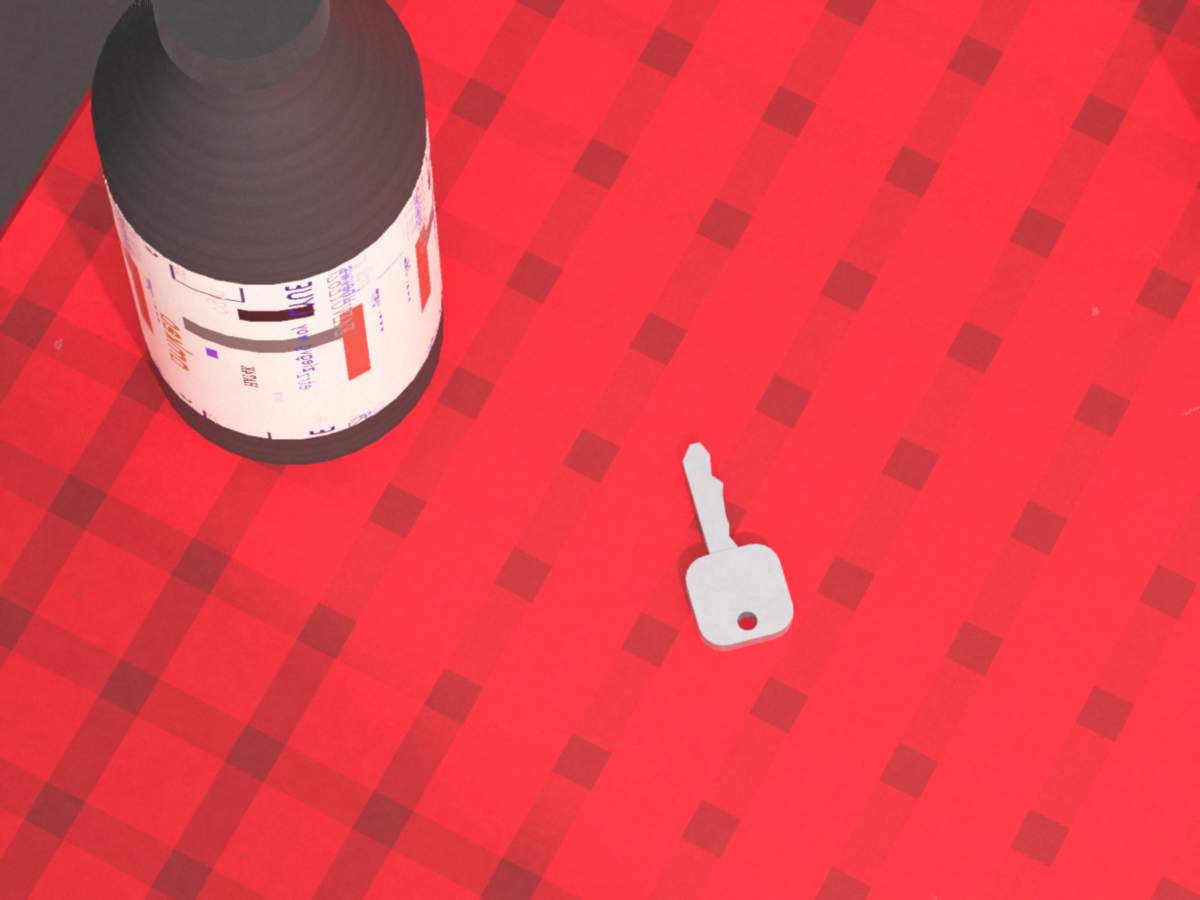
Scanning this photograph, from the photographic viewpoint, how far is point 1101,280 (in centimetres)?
94.4

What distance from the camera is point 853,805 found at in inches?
35.64

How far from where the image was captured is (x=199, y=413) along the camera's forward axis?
919 mm

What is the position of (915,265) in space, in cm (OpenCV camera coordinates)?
(6.4, -3.7, 94.5)

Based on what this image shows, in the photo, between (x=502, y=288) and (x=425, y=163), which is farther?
(x=502, y=288)

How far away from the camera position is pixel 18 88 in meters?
1.342

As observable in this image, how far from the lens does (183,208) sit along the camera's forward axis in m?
0.824

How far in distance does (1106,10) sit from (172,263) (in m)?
0.226

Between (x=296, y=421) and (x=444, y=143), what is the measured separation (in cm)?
7.9

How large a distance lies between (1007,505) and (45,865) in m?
0.202

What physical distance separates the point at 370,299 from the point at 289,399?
0.039m

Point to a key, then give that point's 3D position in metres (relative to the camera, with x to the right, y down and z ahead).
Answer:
[731, 572], at (0.026, 0.024, 0.918)

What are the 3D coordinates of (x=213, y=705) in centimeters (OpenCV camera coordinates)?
(-7.6, 5.0, 91.3)

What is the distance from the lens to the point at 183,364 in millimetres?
896

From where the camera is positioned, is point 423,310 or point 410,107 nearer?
point 410,107

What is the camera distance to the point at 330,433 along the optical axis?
91.6cm

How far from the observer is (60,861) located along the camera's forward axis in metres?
0.902
